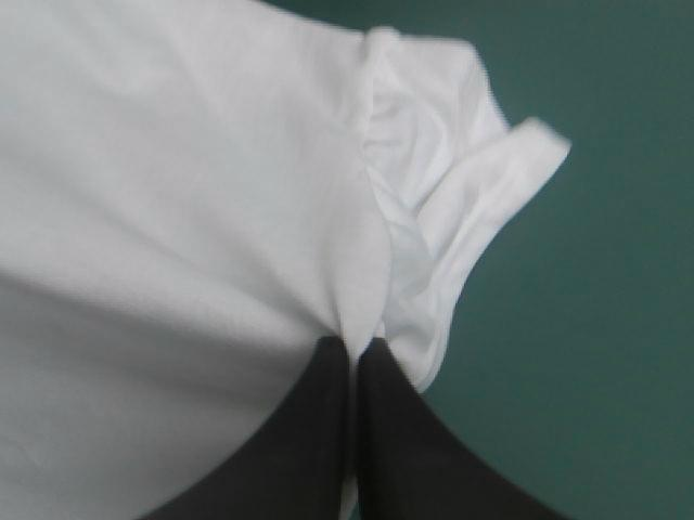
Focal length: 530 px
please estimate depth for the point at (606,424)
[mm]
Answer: 267 mm
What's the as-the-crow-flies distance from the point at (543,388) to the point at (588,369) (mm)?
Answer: 25 mm
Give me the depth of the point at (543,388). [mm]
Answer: 268 mm
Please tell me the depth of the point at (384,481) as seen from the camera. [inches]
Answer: 2.7 in
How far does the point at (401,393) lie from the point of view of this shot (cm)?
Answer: 9.2 cm
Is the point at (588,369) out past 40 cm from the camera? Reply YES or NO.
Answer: NO
